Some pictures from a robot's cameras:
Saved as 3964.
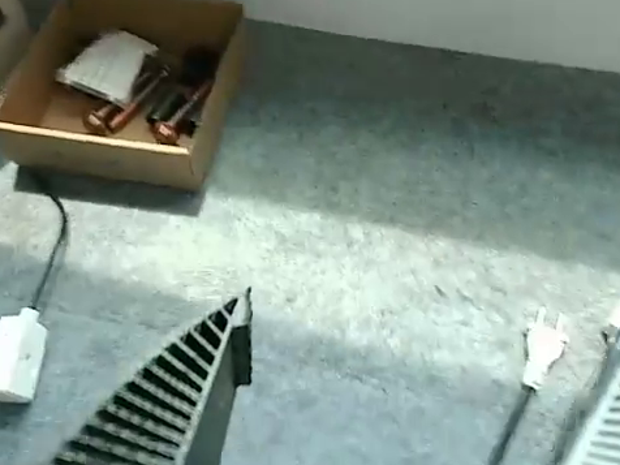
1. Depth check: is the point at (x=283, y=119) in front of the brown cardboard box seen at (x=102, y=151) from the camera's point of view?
no
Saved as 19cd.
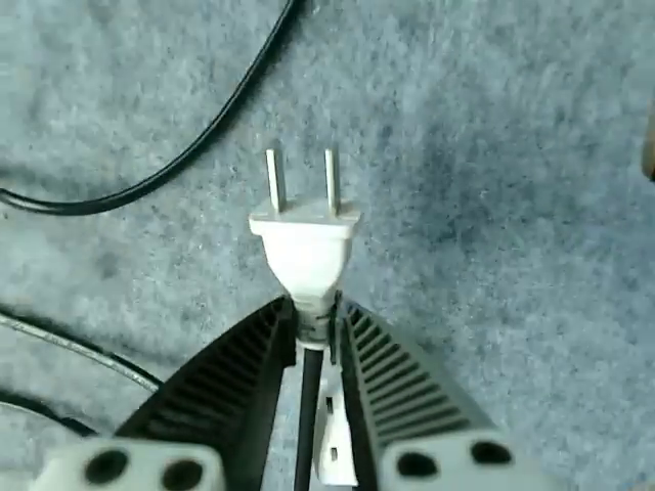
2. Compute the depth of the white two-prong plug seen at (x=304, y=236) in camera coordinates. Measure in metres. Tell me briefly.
0.107 meters or so.
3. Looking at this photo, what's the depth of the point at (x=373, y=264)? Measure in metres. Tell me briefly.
Around 0.145 meters.
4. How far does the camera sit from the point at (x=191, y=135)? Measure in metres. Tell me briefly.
Estimated at 0.133 meters.
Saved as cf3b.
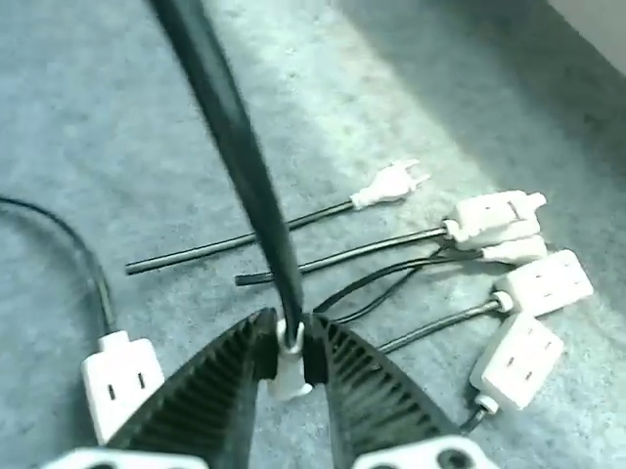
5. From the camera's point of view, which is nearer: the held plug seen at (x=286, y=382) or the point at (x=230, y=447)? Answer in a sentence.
The point at (x=230, y=447) sits closer.
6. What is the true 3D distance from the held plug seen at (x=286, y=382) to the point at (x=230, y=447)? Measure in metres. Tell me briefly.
Approximately 0.050 meters.
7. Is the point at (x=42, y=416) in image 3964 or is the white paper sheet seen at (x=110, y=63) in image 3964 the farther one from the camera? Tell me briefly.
The white paper sheet seen at (x=110, y=63) in image 3964.
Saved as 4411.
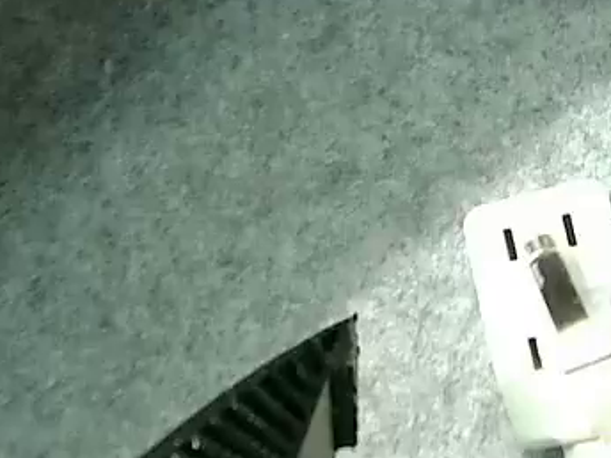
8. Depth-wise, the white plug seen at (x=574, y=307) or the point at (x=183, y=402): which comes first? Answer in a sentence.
The white plug seen at (x=574, y=307) is nearer.
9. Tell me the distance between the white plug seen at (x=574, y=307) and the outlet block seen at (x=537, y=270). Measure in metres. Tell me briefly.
Best guess: 0.010 meters.
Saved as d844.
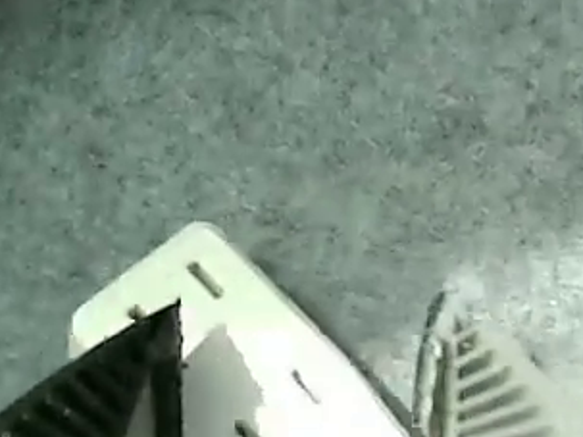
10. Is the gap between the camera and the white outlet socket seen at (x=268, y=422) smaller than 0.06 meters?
no
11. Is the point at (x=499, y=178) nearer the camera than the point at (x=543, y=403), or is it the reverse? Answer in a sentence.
The point at (x=543, y=403) is closest.
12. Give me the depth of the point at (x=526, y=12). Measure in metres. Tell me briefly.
Somewhere near 0.139 meters.
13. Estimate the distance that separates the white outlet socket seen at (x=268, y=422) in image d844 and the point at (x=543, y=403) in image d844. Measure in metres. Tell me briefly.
roughly 0.039 meters
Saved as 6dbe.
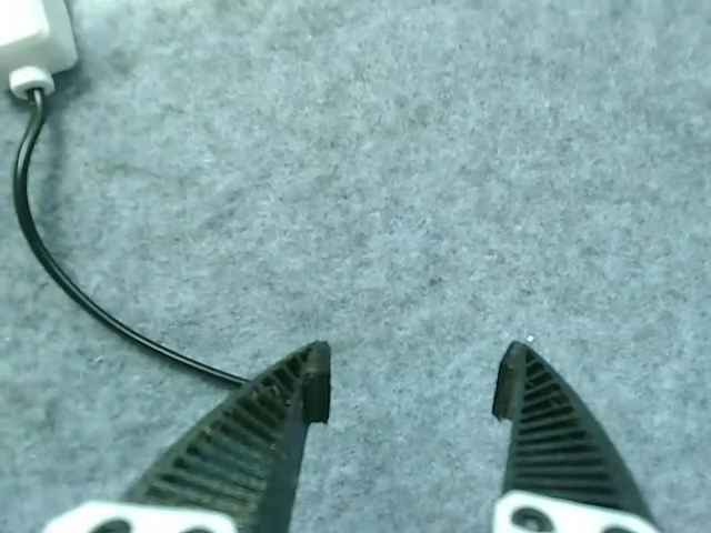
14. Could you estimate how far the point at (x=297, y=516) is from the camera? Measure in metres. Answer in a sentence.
It's roughly 0.142 meters from the lens.
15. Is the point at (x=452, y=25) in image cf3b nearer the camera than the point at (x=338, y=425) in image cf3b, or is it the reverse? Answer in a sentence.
It's the point at (x=338, y=425) in image cf3b.
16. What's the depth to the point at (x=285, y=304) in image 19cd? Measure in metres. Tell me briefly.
About 0.122 meters.
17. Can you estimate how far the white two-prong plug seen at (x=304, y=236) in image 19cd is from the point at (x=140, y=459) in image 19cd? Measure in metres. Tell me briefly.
About 0.055 meters, straight-line.
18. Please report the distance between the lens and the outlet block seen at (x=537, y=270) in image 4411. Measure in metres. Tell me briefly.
About 0.144 meters.
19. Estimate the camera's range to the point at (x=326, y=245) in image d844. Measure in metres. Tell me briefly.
Somewhere near 0.140 meters.
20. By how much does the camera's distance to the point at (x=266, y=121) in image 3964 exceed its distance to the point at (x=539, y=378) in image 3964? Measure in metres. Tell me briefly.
Roughly 0.101 meters farther from the camera.
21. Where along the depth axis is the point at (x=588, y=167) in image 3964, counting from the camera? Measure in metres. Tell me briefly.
0.438 meters.
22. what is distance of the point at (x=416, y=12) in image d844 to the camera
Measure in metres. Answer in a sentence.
It's 0.142 meters away.
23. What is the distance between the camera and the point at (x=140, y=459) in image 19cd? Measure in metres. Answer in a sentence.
Its depth is about 0.072 meters.
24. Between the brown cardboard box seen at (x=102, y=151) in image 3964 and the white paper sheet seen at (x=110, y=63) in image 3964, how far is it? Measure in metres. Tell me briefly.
Looks like 0.094 meters.
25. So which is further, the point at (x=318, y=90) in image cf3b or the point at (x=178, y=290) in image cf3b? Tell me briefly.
Farther: the point at (x=318, y=90) in image cf3b
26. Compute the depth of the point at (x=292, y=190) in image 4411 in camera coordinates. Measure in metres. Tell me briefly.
Roughly 0.184 meters from the viewpoint.
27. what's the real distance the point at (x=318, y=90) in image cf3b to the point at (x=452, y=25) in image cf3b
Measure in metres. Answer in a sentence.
That's roughly 0.132 meters.
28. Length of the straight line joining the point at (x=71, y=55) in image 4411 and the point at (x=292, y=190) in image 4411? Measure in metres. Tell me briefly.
Somewhere around 0.067 meters.
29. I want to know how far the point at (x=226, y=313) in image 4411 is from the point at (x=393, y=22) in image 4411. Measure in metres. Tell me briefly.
Best guess: 0.076 meters.
